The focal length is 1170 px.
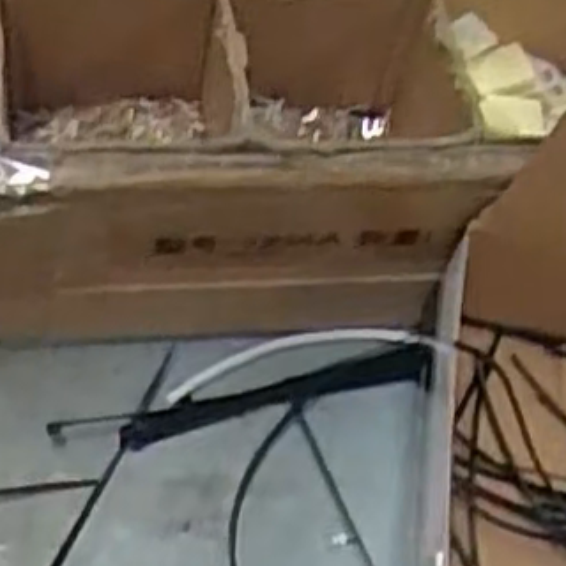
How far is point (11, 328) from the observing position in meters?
0.438

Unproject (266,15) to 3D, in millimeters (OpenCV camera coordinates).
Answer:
(-6, -103, 441)

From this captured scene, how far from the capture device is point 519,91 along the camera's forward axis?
0.468 metres

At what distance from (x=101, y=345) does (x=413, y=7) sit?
17.9cm

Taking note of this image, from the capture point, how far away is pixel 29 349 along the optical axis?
45.0 centimetres

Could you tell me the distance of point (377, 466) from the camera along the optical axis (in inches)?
17.36

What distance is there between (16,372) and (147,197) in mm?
105

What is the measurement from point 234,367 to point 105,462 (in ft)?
0.202

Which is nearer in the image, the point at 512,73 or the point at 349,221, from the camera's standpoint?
the point at 349,221

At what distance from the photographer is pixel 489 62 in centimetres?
47.6

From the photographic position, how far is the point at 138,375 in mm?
450

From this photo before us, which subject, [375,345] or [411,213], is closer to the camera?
[411,213]

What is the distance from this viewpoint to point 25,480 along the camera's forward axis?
0.423 m

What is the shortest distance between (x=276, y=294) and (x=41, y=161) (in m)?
0.114

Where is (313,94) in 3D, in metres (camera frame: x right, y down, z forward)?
(0.013, -0.079, 0.484)

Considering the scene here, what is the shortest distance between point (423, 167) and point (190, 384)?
12.4 cm

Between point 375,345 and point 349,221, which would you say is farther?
point 375,345

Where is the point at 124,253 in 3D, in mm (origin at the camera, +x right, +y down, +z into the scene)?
(-55, -10, 409)

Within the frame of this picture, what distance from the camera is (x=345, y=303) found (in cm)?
45.8

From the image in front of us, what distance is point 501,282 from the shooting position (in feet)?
1.455

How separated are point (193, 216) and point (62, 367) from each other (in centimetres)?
9.4
